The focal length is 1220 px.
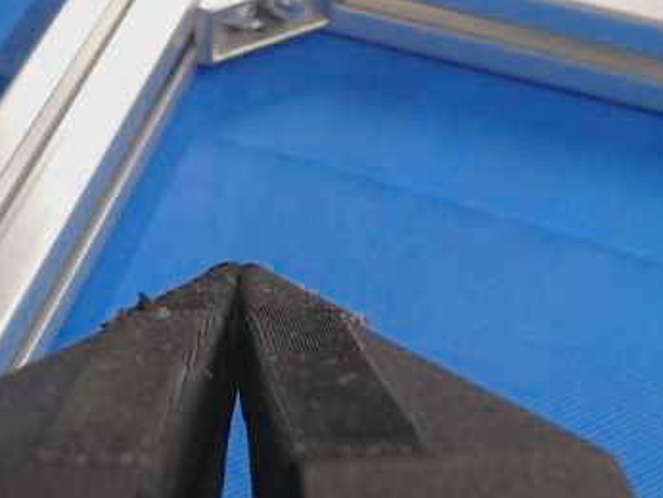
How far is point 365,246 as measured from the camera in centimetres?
26.8

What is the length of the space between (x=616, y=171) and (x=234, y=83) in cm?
9.3

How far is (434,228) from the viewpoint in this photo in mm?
274

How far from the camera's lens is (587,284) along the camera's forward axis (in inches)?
10.53

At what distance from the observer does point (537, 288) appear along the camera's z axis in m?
0.265

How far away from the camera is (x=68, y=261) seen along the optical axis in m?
0.246

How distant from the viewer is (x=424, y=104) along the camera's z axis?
0.301 m

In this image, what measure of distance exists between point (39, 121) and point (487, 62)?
0.378 feet

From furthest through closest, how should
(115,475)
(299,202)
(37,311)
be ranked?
(299,202) → (37,311) → (115,475)

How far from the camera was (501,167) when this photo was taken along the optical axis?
0.947 ft

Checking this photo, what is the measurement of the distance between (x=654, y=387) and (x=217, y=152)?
0.109m

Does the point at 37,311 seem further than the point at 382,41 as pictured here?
No

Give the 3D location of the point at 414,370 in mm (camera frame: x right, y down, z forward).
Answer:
(7, 10, 101)

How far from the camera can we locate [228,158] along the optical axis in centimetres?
28.2

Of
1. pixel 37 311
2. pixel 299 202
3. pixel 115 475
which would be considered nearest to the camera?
pixel 115 475

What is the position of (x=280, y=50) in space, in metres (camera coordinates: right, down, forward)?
(-0.013, -0.050, 0.309)

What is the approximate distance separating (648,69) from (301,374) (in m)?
0.223

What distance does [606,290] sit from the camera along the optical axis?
0.876ft

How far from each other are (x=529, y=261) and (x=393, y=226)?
0.099 feet

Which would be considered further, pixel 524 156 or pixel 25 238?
pixel 524 156

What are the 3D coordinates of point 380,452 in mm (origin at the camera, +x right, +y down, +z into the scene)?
(3, 13, 80)

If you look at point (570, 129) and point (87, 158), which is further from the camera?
point (570, 129)

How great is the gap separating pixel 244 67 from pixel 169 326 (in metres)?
0.196
